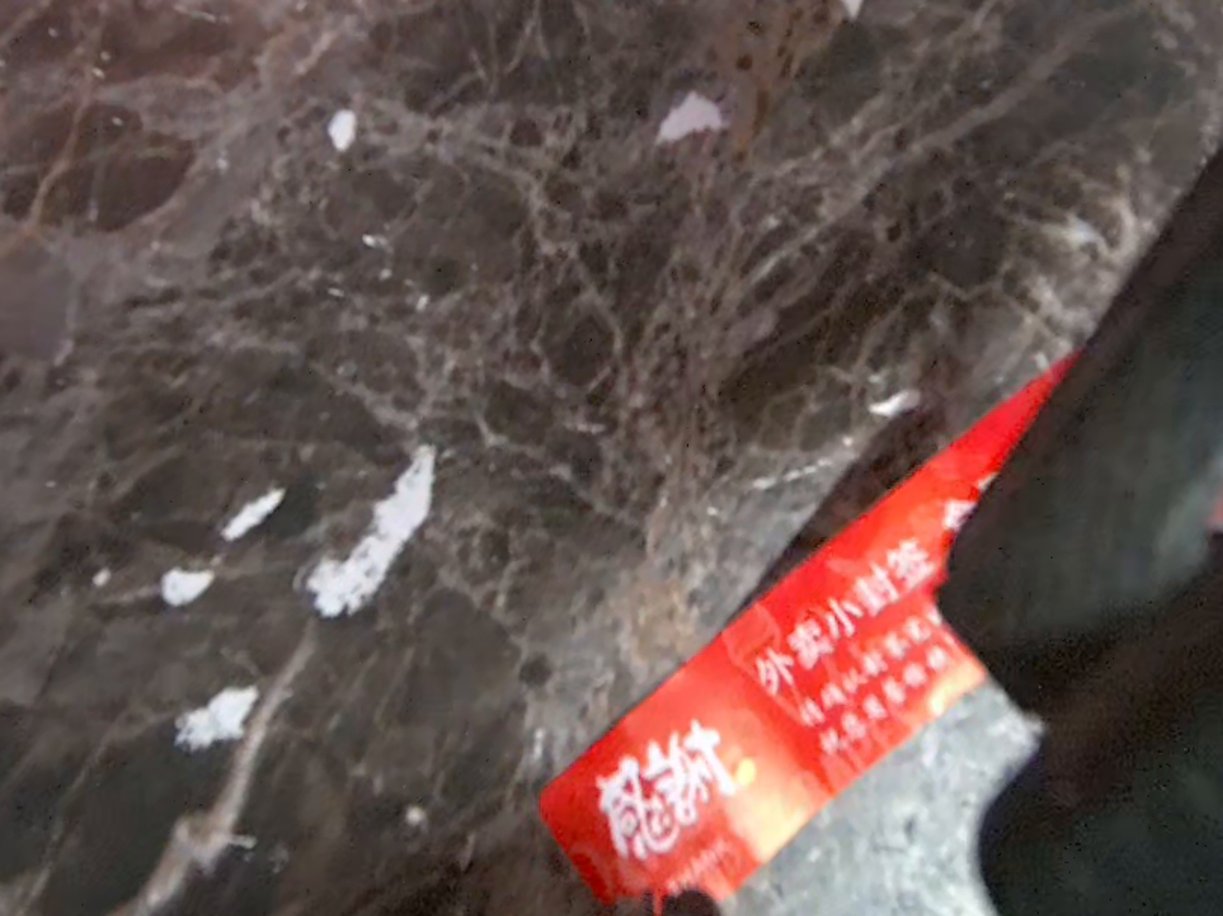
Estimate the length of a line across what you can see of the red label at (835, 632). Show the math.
Physical size: about 2.1 cm
Edges: (787, 575), (919, 730)
Size in the image = sqrt((919 - 787)^2 + (730 - 575)^2) = 204 px
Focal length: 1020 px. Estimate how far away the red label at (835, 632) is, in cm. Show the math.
Depth = focal length * physical size / size in the image = 1020 * 2.1 / 204 = 10.5 cm
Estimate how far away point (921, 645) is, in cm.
11.1
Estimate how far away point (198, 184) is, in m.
0.113
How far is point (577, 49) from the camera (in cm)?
12.2
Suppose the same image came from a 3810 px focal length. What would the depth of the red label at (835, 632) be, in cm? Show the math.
Depth = focal length * physical size / size in the image = 3810 * 2.1 / 204 = 39.2 cm
